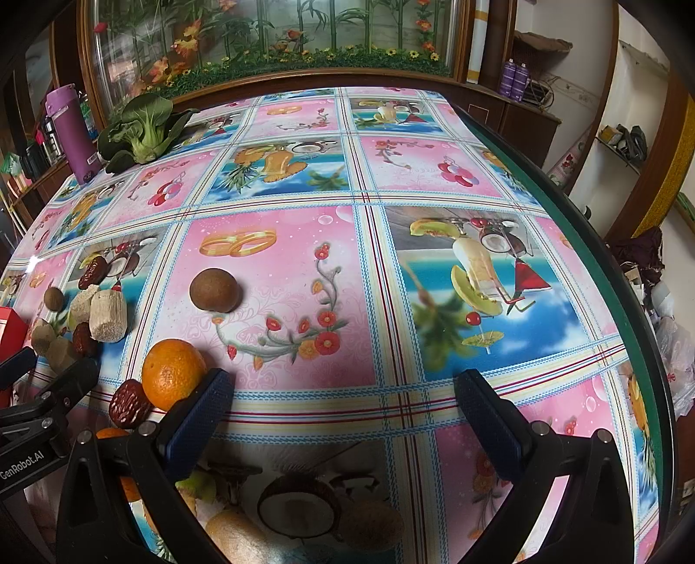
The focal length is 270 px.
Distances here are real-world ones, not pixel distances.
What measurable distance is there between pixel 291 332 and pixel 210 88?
4.089ft

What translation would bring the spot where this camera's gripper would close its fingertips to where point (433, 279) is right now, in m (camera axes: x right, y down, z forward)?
(0.050, -0.045, 0.019)

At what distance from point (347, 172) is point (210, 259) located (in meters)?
0.137

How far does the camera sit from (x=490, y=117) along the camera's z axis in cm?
92.7

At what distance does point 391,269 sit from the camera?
15.2 centimetres

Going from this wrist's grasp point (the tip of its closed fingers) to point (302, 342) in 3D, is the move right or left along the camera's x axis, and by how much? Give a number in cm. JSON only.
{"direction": "left", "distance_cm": 2.1}

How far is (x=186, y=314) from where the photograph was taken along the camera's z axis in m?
0.132

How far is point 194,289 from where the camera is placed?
4.79 inches

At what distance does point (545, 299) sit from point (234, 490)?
20.3 centimetres

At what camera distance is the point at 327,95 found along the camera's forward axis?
355 millimetres

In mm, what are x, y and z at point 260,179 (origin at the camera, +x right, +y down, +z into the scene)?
(-74, -101, 213)

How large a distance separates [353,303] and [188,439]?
0.100 metres

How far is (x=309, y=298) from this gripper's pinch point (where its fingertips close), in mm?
41

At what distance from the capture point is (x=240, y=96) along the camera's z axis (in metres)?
0.849

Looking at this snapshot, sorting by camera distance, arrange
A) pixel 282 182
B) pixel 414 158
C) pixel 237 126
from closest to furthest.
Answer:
1. pixel 282 182
2. pixel 414 158
3. pixel 237 126

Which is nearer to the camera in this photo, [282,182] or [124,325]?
[124,325]

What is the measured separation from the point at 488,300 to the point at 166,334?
0.184 metres

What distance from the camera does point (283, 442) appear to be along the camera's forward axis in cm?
9.7

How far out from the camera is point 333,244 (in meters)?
0.163

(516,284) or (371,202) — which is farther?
(371,202)

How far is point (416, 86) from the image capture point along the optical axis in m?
0.895

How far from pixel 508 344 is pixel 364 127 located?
30.1cm

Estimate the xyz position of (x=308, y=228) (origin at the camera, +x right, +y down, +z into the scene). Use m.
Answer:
(-0.024, -0.043, 0.172)

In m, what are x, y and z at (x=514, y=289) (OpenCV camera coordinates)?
(0.108, -0.003, 0.145)

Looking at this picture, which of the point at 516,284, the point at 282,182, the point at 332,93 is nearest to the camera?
the point at 516,284

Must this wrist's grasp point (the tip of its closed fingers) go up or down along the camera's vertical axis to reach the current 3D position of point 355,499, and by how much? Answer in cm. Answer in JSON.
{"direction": "down", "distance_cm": 4.5}

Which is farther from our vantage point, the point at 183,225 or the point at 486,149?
the point at 486,149
